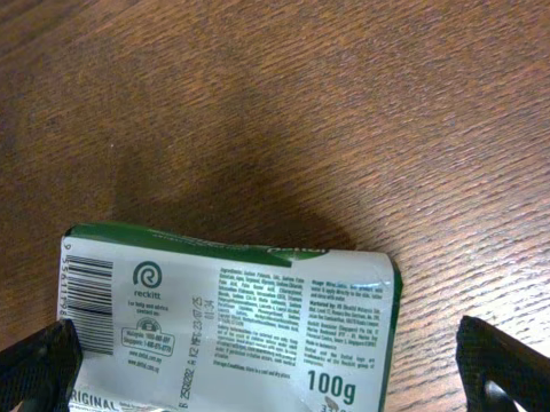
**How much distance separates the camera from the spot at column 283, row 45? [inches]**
around 4.3 inches

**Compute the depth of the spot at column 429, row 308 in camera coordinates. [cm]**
around 11.8 centimetres

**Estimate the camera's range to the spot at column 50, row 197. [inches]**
around 4.6 inches

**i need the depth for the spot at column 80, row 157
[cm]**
around 11.5 centimetres

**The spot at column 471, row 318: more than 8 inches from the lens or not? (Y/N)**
N

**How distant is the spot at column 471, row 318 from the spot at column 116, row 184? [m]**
around 0.106 metres

